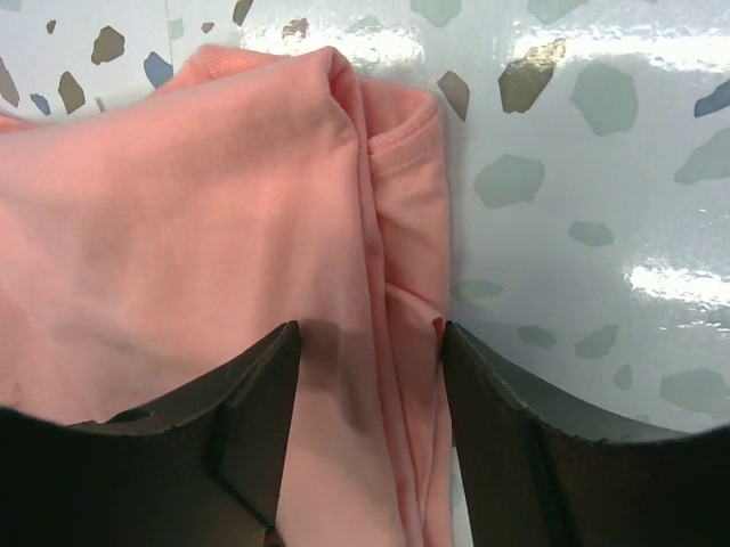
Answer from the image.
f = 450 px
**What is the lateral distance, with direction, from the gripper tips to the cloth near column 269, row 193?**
left 3.1 centimetres

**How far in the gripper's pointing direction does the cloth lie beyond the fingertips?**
2.8 centimetres

